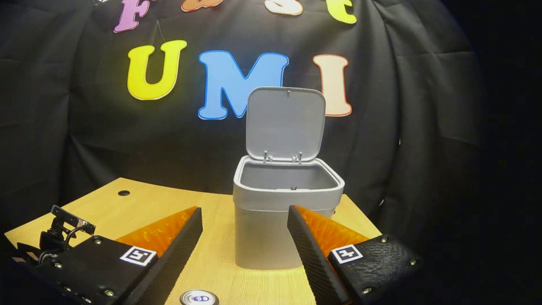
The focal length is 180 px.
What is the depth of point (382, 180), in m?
0.688
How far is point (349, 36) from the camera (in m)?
0.618
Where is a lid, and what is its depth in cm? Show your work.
Position in the image: (286, 123)
Endpoints: (246, 123), (324, 125)
Span in the image = √((324 - 246)² + (125 - 123)²) = 78 px
True span ≈ 19.6 cm
Depth = focal length × true span / span in the image = 180 × 19.6 / 78 = 45.2 cm
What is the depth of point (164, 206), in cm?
54.7
